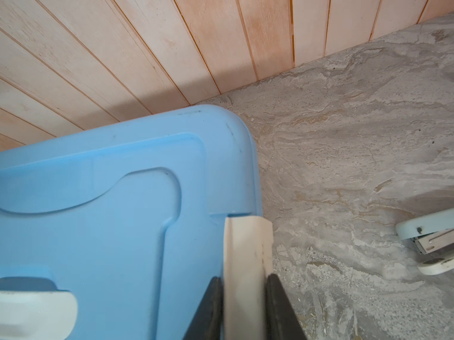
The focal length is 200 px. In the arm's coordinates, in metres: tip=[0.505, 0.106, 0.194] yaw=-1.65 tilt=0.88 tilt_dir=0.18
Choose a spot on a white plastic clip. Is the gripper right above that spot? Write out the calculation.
White plastic clip: pixel (246, 238)
Spot straight below the gripper: (240, 286)
Error right in the image ≈ 0.004 m
Error up in the image ≈ 0.020 m
Image right, in the arm's axes = (cos(yaw), sin(yaw)) = (cos(-1.65), sin(-1.65)) = (-0.079, -0.997)
Image up, in the arm's axes = (-sin(yaw), cos(yaw)) = (0.997, -0.079)
Move = error right · image right + error up · image up = 0.004 · (-0.079, -0.997) + 0.020 · (0.997, -0.079) = (0.020, -0.006) m
Target = tip + move = (0.505, 0.106) + (0.020, -0.006) = (0.525, 0.100) m
Distance to move = √(0.020² + (-0.006)²) = 0.021 m
Lined up (within 0.02 m)? 0.021 ≥ 0.02, so no
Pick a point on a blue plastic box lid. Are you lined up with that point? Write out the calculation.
Blue plastic box lid: pixel (95, 199)
Spot straight below the gripper: (240, 286)
Error right in the image ≈ -0.105 m
Error up in the image ≈ 0.048 m
Image right, in the arm's axes = (cos(yaw), sin(yaw)) = (cos(-1.65), sin(-1.65)) = (-0.079, -0.997)
Image up, in the arm's axes = (-sin(yaw), cos(yaw)) = (0.997, -0.079)
Move = error right · image right + error up · image up = -0.105 · (-0.079, -0.997) + 0.048 · (0.997, -0.079) = (0.056, 0.101) m
Target = tip + move = (0.505, 0.106) + (0.056, 0.101) = (0.561, 0.207) m
Distance to move = √(0.056² + 0.101²) = 0.115 m
Lined up (within 0.02 m)? 0.115 ≥ 0.02, so no
